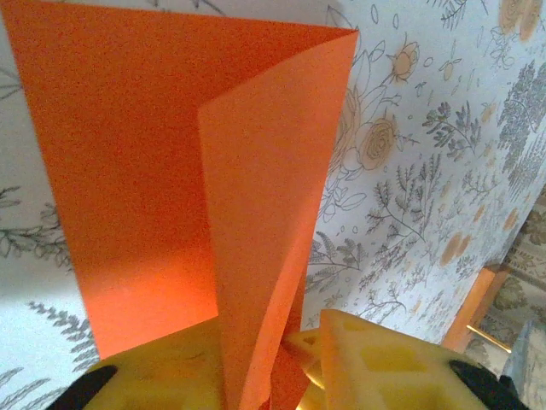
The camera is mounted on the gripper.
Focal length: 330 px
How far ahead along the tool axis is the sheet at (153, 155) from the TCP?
0.7 inches

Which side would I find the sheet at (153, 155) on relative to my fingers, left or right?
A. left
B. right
A. left

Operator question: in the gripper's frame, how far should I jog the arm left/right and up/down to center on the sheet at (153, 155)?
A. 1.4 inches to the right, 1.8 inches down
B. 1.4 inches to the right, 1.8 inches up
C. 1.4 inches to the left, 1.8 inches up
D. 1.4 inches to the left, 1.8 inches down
C. 1.4 inches to the left, 1.8 inches up

